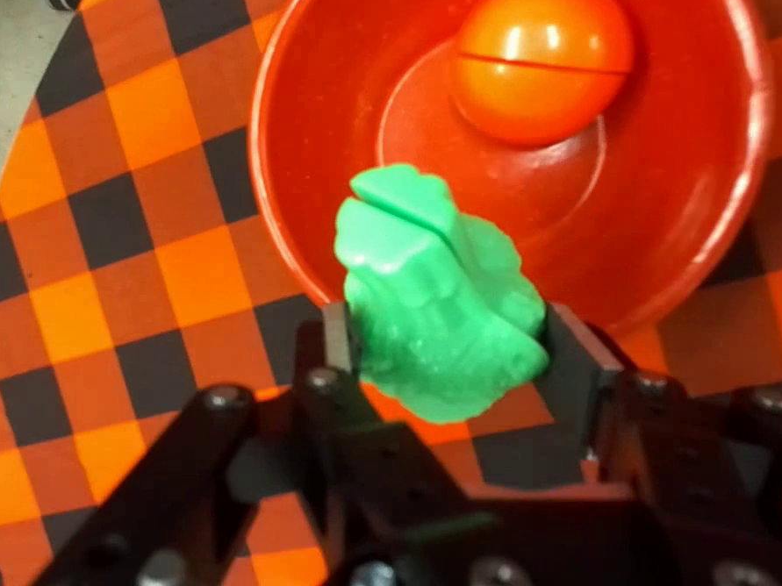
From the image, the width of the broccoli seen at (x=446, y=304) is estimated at 4 centimeters.
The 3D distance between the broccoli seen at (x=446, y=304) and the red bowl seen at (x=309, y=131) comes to 13 centimeters.
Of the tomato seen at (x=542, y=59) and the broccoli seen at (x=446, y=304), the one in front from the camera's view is the broccoli.
